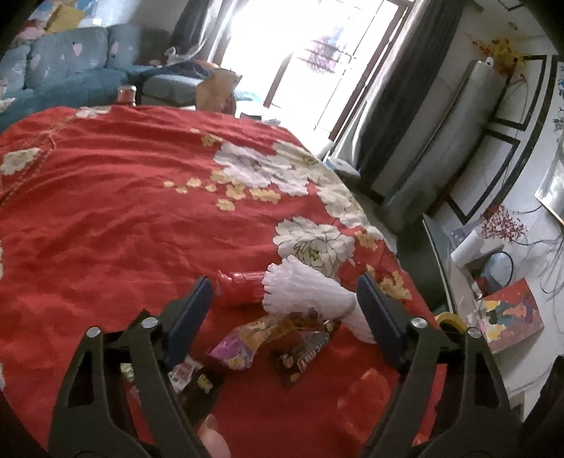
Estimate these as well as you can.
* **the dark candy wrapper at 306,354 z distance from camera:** 0.14 metres
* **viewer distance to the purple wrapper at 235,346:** 0.12 metres
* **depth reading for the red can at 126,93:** 0.42 metres
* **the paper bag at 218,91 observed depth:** 0.70 metres
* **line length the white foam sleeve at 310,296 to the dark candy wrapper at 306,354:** 0.05 metres
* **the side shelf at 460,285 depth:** 0.68 metres
